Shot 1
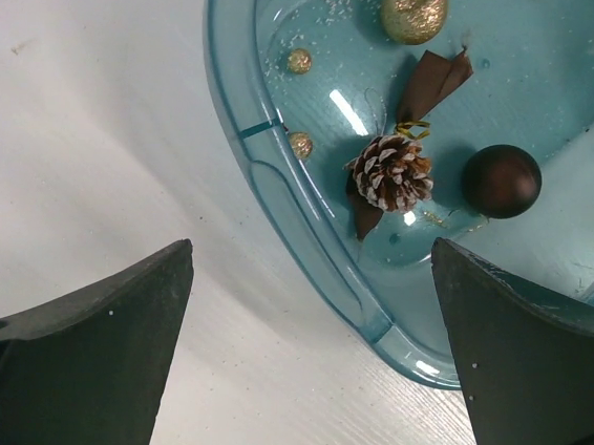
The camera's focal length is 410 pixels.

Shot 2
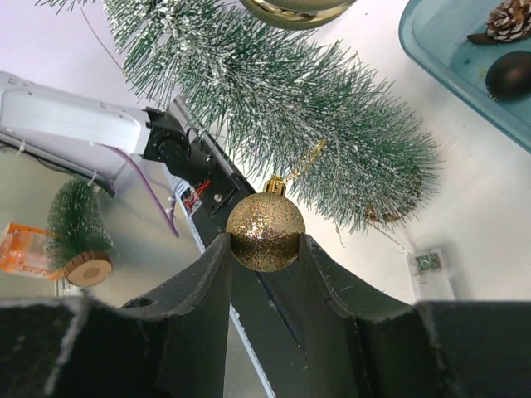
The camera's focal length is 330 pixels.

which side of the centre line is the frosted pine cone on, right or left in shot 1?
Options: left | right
right
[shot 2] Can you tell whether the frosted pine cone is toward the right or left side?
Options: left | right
right
